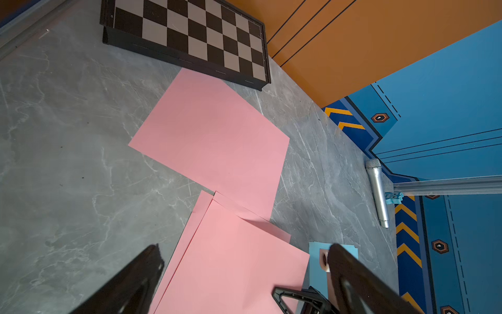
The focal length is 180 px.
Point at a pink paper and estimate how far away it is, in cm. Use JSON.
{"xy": [204, 133], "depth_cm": 33.7}
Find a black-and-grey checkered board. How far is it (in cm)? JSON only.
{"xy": [199, 27], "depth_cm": 33.3}
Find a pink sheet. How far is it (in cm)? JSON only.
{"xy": [244, 214], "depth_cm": 34.9}
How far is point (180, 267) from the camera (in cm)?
27.0
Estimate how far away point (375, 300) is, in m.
0.07
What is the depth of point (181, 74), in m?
0.34
